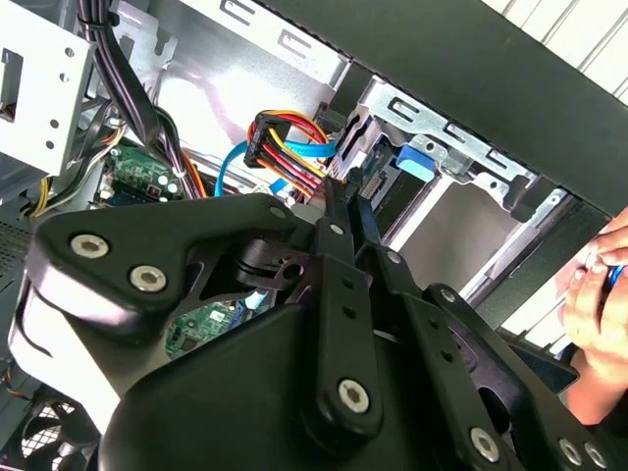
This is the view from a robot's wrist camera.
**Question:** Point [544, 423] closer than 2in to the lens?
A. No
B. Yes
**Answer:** A

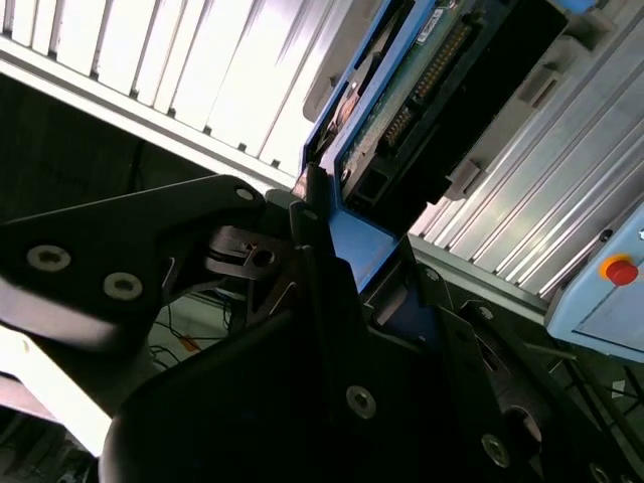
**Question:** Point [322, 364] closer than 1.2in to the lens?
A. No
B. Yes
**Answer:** A

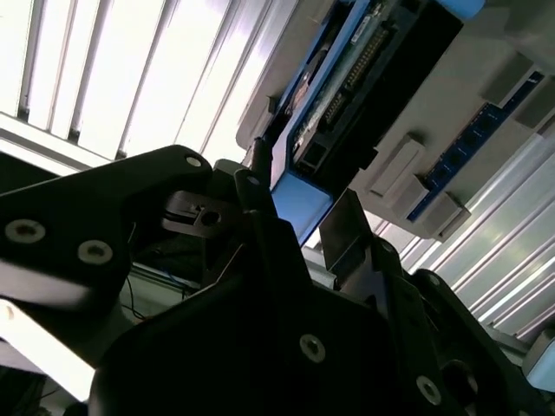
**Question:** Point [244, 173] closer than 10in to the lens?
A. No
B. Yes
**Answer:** B

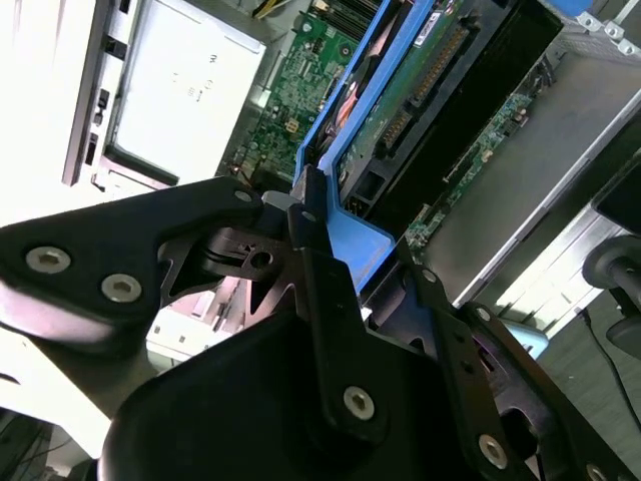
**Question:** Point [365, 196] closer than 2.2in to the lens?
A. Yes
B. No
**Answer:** B

